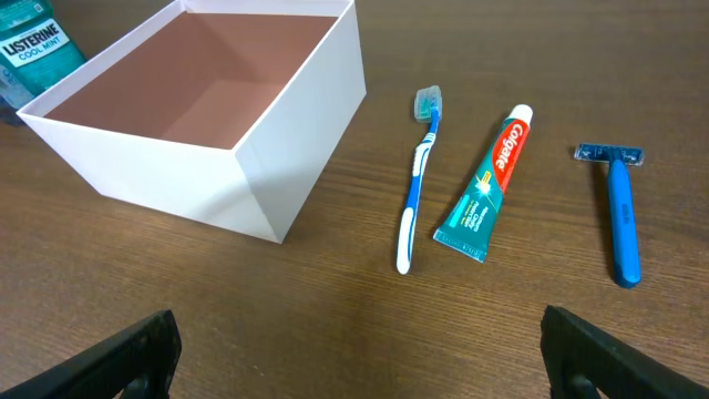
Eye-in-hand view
Give me the range from the camera to pixel (403, 32). Answer: The range from the camera to pixel (403, 32) is 44.5 cm.
Which of pixel (491, 26) and pixel (433, 285) is the camera farther from? Answer: Of pixel (491, 26) and pixel (433, 285), the one with the larger depth is pixel (491, 26).
Pixel (542, 132) is less than 20 cm from camera, true? Answer: No
From this vantage point, how far off is pixel (429, 79)? Answer: By my estimate, pixel (429, 79) is 37.1 cm from the camera.
Pixel (429, 79) to pixel (433, 285), how far? Answer: Pixel (433, 285) lies at a distance from pixel (429, 79) of about 23.1 cm.
